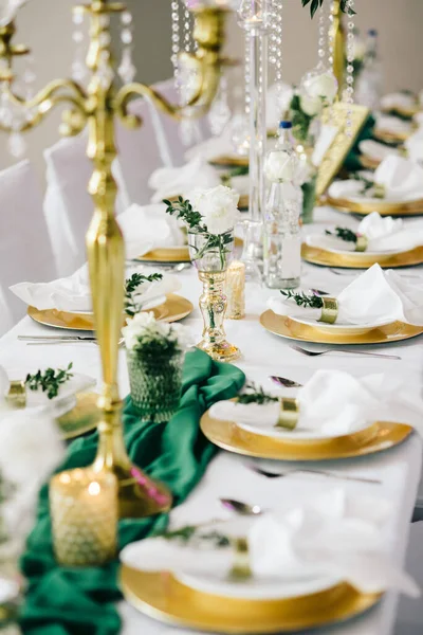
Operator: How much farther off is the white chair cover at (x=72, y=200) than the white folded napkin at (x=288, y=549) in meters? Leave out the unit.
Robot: 2.24
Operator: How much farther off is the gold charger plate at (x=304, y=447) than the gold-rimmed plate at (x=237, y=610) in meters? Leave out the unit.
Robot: 0.39
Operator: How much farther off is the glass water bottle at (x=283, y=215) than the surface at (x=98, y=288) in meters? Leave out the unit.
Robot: 1.05
